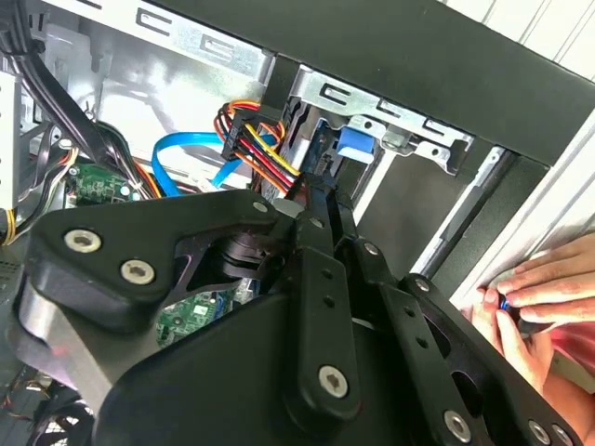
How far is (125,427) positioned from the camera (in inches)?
1.96

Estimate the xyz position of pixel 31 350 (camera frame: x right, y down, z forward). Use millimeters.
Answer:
(-54, 26, 74)

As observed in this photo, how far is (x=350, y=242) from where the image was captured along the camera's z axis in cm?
12.5

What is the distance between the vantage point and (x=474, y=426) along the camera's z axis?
6.6 cm

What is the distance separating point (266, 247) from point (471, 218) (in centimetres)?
11.4

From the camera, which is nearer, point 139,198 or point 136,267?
point 136,267

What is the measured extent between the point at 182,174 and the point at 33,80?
16.9cm

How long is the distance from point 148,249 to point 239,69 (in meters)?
0.09

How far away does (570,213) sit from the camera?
0.40m

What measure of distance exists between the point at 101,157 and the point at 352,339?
21.0 cm

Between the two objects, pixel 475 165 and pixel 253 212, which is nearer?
pixel 253 212

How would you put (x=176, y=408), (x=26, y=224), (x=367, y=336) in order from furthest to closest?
1. (x=26, y=224)
2. (x=367, y=336)
3. (x=176, y=408)

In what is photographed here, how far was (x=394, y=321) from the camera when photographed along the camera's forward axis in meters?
0.09

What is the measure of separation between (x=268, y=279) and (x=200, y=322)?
32.3cm

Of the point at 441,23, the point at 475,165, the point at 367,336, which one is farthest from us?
the point at 475,165

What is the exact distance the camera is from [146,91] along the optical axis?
0.29 meters

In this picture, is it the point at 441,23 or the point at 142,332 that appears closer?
the point at 142,332

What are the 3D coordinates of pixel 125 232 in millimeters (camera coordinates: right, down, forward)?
(-35, 2, 75)

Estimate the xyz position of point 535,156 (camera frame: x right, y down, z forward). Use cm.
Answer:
(10.5, -2.8, 16.0)

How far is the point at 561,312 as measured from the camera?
37.8cm

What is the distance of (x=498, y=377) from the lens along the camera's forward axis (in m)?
0.09

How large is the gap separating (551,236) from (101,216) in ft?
1.55

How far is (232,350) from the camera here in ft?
0.22
